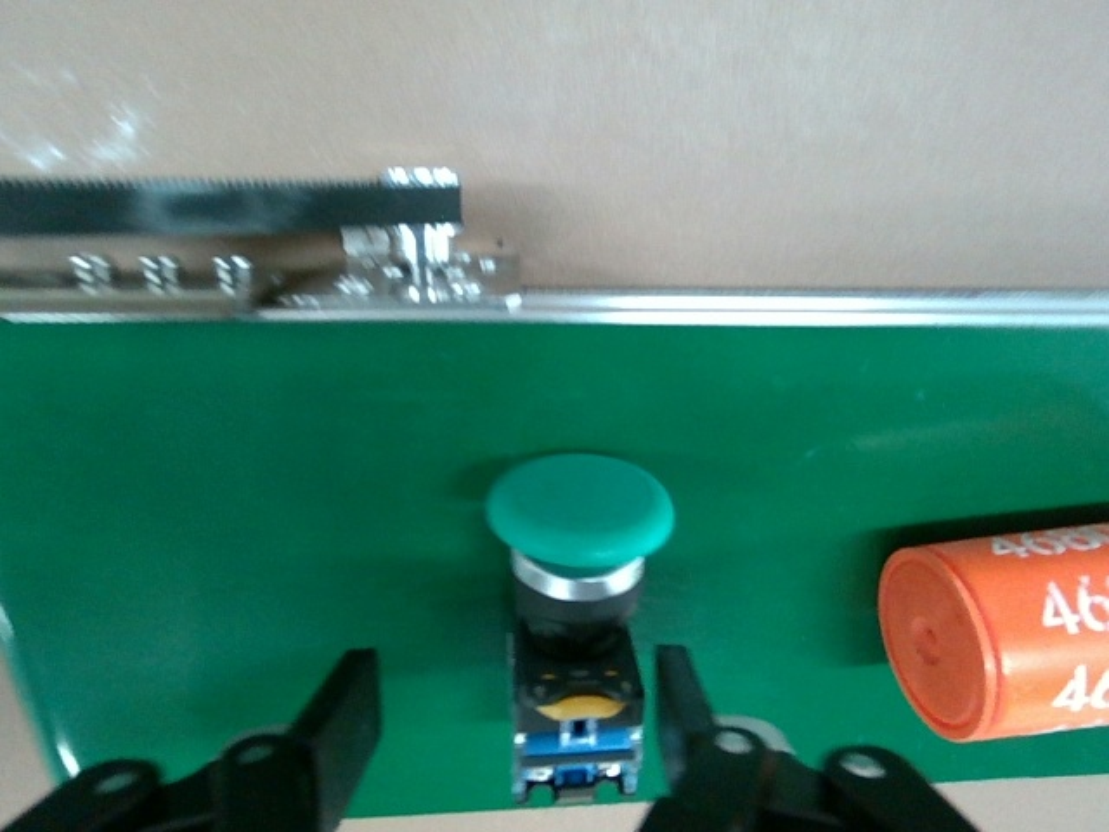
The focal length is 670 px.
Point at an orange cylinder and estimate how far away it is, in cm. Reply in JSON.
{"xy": [995, 623], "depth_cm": 14.6}
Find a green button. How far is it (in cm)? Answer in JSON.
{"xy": [591, 512], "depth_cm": 14.5}
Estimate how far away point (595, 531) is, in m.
0.140
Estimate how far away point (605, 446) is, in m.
0.157
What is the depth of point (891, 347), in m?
0.154
